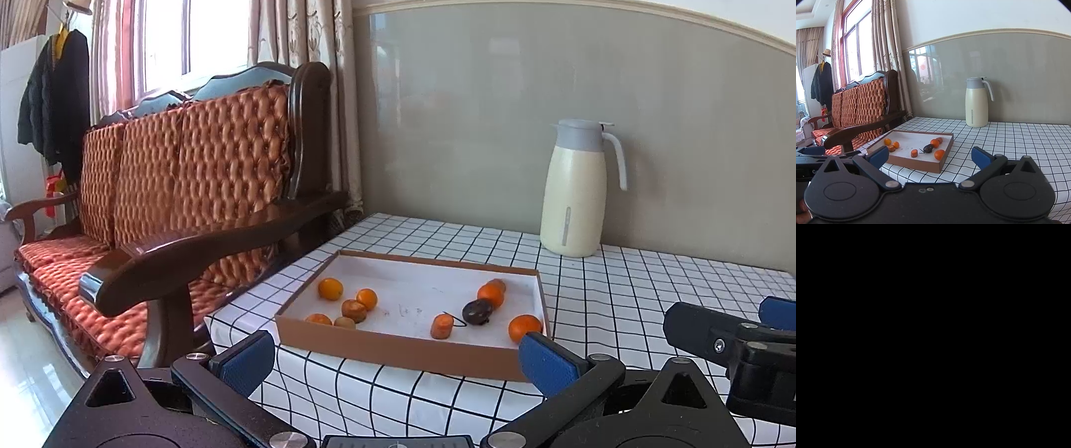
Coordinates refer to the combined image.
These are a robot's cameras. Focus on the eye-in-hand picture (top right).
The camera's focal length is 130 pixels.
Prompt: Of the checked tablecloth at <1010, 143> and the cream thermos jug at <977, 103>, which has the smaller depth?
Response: The checked tablecloth

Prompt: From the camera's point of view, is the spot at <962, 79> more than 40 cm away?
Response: Yes

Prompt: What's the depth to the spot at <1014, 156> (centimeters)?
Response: Roughly 39 cm

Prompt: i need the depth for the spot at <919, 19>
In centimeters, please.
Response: Roughly 81 cm

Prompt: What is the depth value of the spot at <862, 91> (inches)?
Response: Roughly 44 in

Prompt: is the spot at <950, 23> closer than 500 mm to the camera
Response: No

